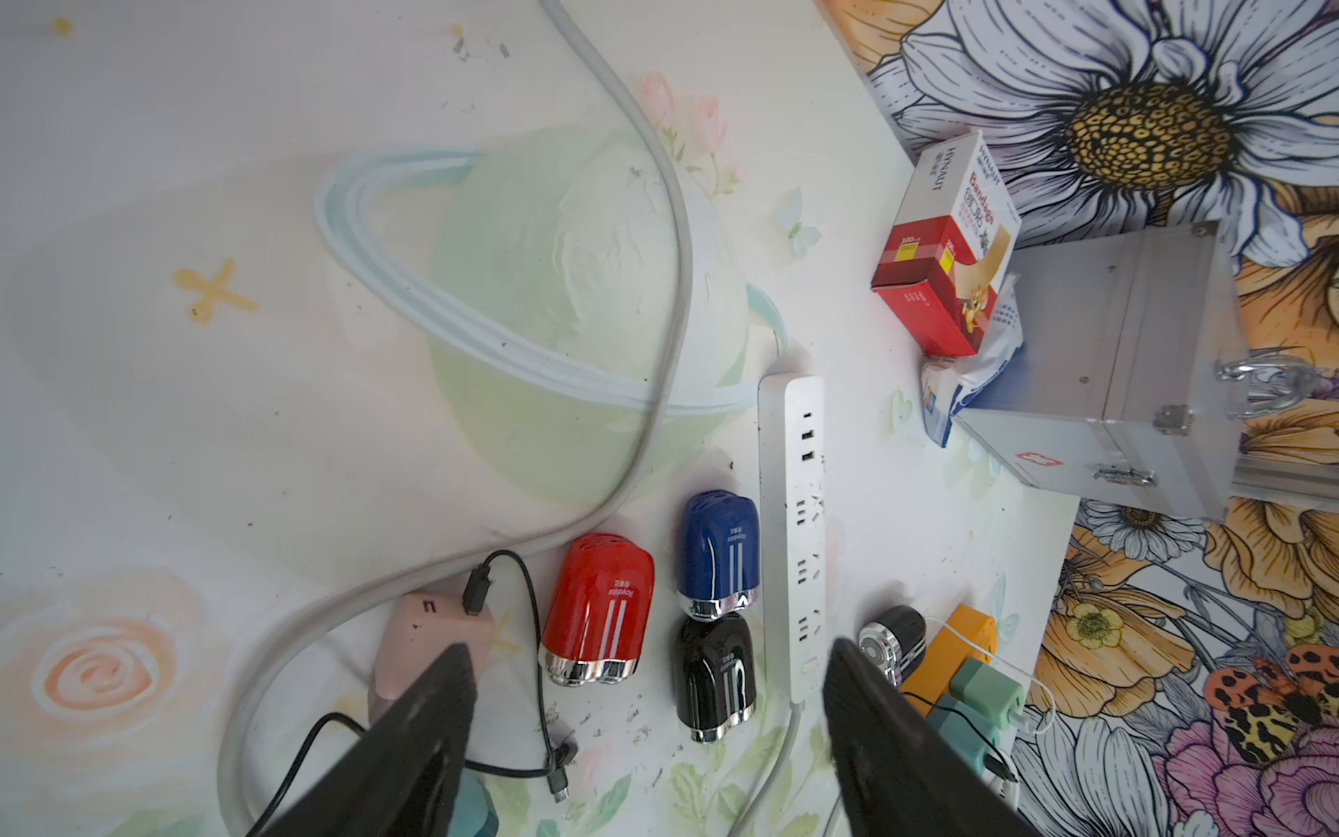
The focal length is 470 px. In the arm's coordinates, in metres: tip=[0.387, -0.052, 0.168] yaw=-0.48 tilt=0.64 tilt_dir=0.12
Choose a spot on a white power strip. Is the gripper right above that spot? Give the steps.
White power strip: at (794, 522)
Going straight down, the gripper lands at: (485, 478)
Gap right in the picture: about 0.196 m
Gap up in the picture: about -0.054 m
Picture right, in the arm's axes = (cos(yaw), sin(yaw)) = (cos(-0.48), sin(-0.48)) = (0.887, -0.462)
Picture up, in the arm's axes = (-sin(yaw), cos(yaw)) = (0.462, 0.887)
Move = gap right * picture right + gap up * picture up = 0.196 * (0.887, -0.462) + (-0.054) * (0.462, 0.887) = (0.149, -0.138) m
Target = tip + move = (0.387, -0.052) + (0.149, -0.138) = (0.536, -0.190) m
Length of the move = sqrt(0.149^2 + (-0.138)^2) = 0.203 m
Lined up (within 0.02 m)? 0.203 >= 0.02, so no
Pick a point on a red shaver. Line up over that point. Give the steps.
Red shaver: at (597, 607)
Going straight down, the gripper lands at: (485, 478)
Gap right in the picture: about 0.045 m
Gap up in the picture: about -0.062 m
Picture right, in the arm's axes = (cos(yaw), sin(yaw)) = (cos(-0.48), sin(-0.48)) = (0.887, -0.462)
Picture up, in the arm's axes = (-sin(yaw), cos(yaw)) = (0.462, 0.887)
Move = gap right * picture right + gap up * picture up = 0.045 * (0.887, -0.462) + (-0.062) * (0.462, 0.887) = (0.011, -0.076) m
Target = tip + move = (0.387, -0.052) + (0.011, -0.076) = (0.398, -0.128) m
Length of the move = sqrt(0.011^2 + (-0.076)^2) = 0.077 m
Lined up before the move (within 0.02 m)? 0.077 >= 0.02, so no
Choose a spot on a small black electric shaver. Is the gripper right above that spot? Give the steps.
Small black electric shaver: at (895, 636)
Going straight down, the gripper lands at: (485, 478)
Gap right in the picture: about 0.325 m
Gap up in the picture: about -0.174 m
Picture right, in the arm's axes = (cos(yaw), sin(yaw)) = (cos(-0.48), sin(-0.48)) = (0.887, -0.462)
Picture up, in the arm's axes = (-sin(yaw), cos(yaw)) = (0.462, 0.887)
Move = gap right * picture right + gap up * picture up = 0.325 * (0.887, -0.462) + (-0.174) * (0.462, 0.887) = (0.208, -0.304) m
Target = tip + move = (0.387, -0.052) + (0.208, -0.304) = (0.595, -0.356) m
Length of the move = sqrt(0.208^2 + (-0.304)^2) = 0.368 m
Lined up (within 0.02 m)? 0.368 >= 0.02, so no
